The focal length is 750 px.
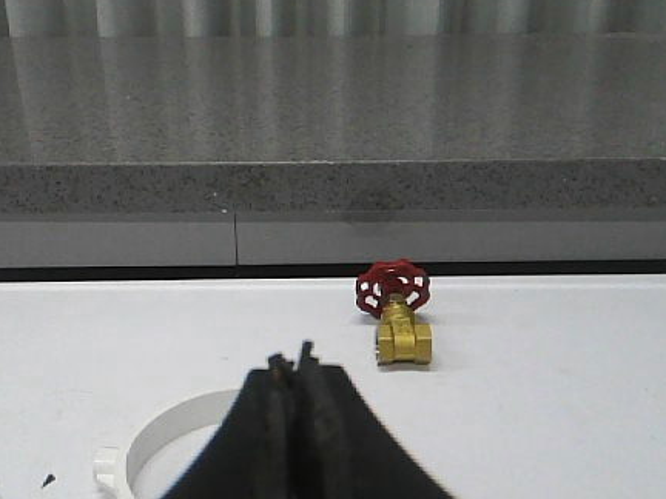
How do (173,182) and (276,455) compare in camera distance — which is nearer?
(276,455)

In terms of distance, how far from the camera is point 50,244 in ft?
1.913

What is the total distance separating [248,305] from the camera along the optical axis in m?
0.558

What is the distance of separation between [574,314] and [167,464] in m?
0.309

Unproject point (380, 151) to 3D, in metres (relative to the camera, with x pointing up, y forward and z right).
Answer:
(0.075, 0.582, 0.036)

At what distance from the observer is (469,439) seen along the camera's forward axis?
0.422 metres

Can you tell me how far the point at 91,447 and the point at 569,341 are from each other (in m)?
0.314

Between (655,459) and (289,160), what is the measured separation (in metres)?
0.308

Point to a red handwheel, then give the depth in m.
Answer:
[395,277], 0.519 m

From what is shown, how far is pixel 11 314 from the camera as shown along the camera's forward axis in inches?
21.17

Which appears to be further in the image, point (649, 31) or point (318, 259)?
point (649, 31)

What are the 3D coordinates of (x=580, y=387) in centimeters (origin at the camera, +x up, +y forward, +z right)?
(-8.3, 46.9, 14.9)

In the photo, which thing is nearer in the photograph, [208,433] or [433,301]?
[208,433]

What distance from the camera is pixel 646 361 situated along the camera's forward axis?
497 millimetres

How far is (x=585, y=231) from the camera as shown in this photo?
60.1 centimetres

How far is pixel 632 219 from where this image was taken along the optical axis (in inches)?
23.51

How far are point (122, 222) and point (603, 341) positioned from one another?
0.358 metres

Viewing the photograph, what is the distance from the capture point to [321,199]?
22.71 inches
